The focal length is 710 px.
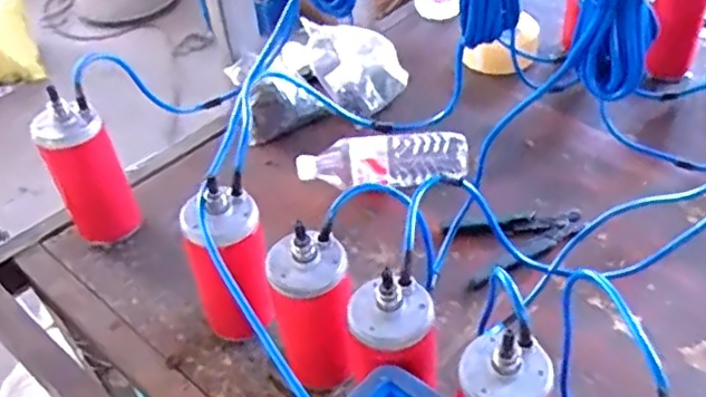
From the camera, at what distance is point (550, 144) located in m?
0.999

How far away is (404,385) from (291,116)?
1.850 feet

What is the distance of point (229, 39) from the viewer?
3.363 ft

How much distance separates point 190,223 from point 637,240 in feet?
1.738

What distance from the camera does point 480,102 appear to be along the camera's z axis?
1095 millimetres

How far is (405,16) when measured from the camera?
1283 mm

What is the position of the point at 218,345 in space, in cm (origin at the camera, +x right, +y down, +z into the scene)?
(-14.8, 16.2, 78.6)

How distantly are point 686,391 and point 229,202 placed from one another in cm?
50.3

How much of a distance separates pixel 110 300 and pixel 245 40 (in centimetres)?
41.5

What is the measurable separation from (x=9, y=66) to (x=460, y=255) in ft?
7.116

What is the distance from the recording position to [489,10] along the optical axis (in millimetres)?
641

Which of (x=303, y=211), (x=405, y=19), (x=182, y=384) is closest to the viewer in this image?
(x=182, y=384)

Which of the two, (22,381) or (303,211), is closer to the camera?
(303,211)

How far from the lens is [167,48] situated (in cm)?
268.8

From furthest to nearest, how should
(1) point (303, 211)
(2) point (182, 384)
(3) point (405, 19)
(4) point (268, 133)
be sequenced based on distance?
(3) point (405, 19) → (4) point (268, 133) → (1) point (303, 211) → (2) point (182, 384)

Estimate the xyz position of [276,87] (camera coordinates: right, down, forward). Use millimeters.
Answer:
(-109, -158, 1027)

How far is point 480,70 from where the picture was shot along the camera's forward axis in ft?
3.589

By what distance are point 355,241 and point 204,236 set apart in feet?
0.835

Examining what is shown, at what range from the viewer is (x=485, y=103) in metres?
1.094

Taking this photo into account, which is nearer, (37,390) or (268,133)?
(268,133)

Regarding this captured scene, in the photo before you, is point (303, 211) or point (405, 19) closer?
point (303, 211)

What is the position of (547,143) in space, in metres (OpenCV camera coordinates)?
(0.279, -0.080, 1.004)

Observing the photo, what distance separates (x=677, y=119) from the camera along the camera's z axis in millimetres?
1013
